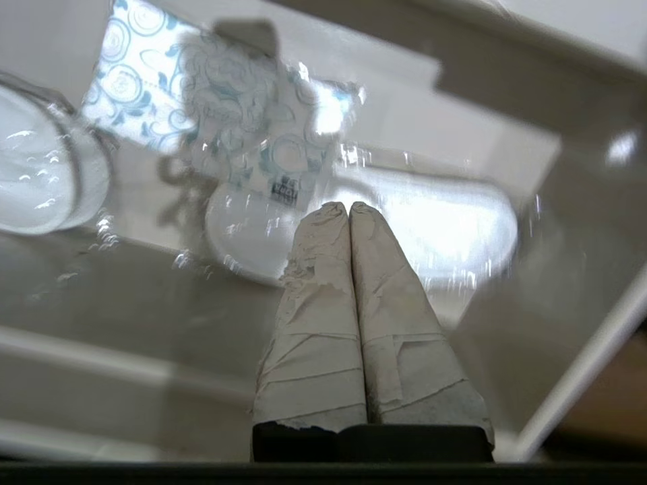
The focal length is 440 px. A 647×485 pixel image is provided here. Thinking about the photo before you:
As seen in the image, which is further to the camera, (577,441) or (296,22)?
(577,441)

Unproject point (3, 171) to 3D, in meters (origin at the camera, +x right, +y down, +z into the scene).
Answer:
(-0.255, -0.057, 0.334)

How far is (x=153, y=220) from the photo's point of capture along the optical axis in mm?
414

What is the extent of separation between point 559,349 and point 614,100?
198mm

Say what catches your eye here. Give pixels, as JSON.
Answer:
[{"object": "soft pack", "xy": [213, 128]}]

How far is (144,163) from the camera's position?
0.394 meters

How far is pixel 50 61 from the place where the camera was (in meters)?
0.338

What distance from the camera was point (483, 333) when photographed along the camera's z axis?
1.395 ft

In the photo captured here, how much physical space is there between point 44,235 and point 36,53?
150 mm

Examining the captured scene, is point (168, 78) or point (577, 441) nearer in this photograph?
point (168, 78)

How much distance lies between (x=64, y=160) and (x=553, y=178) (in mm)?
411

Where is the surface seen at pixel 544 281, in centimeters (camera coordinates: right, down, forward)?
(18.4, 3.3, 36.3)

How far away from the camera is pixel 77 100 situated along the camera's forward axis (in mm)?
349

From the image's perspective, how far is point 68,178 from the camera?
33.8cm

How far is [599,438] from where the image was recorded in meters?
1.134

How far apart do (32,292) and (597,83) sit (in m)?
0.487

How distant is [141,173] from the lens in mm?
397
